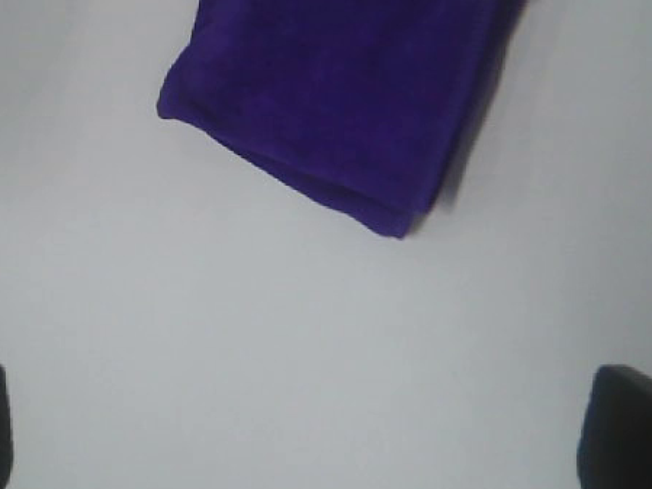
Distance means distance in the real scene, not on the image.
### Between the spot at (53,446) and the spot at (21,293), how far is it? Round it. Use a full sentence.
The real-world distance between the spot at (21,293) and the spot at (53,446) is approximately 10 centimetres.

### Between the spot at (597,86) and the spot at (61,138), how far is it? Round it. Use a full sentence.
The real-world distance between the spot at (61,138) and the spot at (597,86) is approximately 31 centimetres.

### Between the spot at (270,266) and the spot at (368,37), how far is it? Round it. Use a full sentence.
The real-world distance between the spot at (368,37) and the spot at (270,266) is approximately 13 centimetres.

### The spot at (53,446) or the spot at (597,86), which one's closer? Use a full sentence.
In the comparison between the spot at (597,86) and the spot at (53,446), the closer to the camera is the spot at (597,86).

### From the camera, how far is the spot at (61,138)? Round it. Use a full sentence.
The spot at (61,138) has a depth from the camera of 45 centimetres.

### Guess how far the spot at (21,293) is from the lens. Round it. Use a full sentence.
The z-distance from the camera to the spot at (21,293) is 46 centimetres.

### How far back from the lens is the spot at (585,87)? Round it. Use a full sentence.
In camera coordinates, the spot at (585,87) has a depth of 32 centimetres.

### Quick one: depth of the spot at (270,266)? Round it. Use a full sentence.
From the viewpoint of this photo, the spot at (270,266) is 38 centimetres away.

